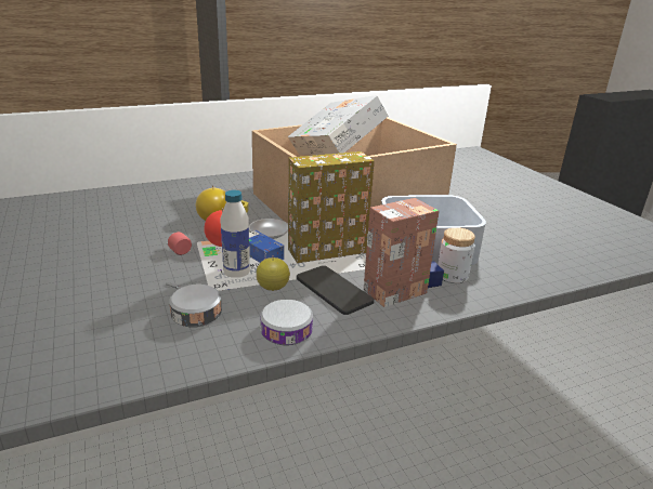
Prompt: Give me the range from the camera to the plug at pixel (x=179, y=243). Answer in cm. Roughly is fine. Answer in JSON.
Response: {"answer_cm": 104}

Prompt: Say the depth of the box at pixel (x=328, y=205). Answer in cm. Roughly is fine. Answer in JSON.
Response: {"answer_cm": 101}

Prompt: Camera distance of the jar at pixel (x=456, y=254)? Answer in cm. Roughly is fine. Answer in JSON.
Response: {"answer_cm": 97}

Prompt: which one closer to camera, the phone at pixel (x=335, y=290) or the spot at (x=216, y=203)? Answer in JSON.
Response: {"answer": "phone at pixel (x=335, y=290)"}

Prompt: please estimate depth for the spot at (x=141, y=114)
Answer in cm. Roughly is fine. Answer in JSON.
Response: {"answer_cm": 132}

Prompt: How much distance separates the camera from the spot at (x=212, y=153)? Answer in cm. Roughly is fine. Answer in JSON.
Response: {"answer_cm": 145}

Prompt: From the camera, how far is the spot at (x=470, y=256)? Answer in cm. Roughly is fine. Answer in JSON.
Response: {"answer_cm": 98}

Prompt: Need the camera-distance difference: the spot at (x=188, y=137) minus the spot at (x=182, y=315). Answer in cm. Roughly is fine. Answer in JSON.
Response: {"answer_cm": 57}

